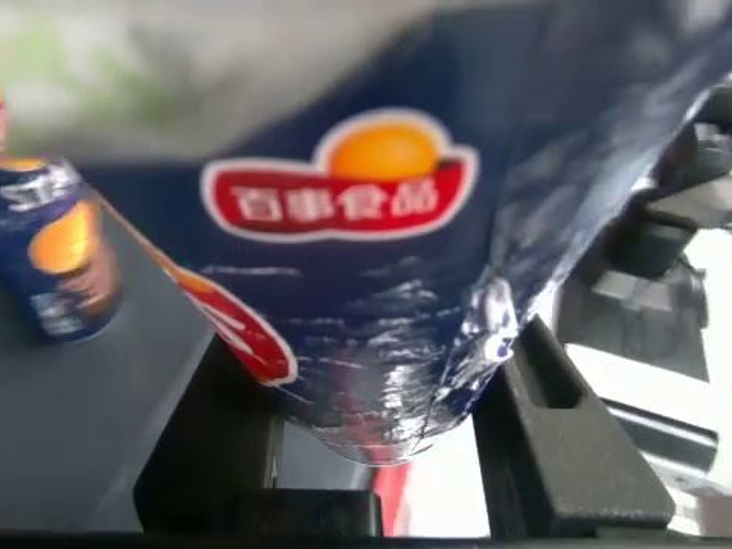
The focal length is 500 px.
range to the spot at pixel (101,362): 32 centimeters
the spot at pixel (113,452) camera depth: 28 centimeters
the spot at pixel (49,263) to the spot at pixel (113,452) straight line: 12 centimeters
Euclidean the spot at pixel (139,382)–the spot at pixel (31,292): 8 centimeters
the spot at pixel (139,382) observed depth: 31 centimeters
depth reading for the spot at pixel (165,401): 30 centimeters
spatial distance the spot at pixel (653,322) to the spot at pixel (165,401): 47 centimeters
closer to camera (the spot at pixel (31,292) vs the spot at pixel (653,322)): The spot at pixel (31,292)
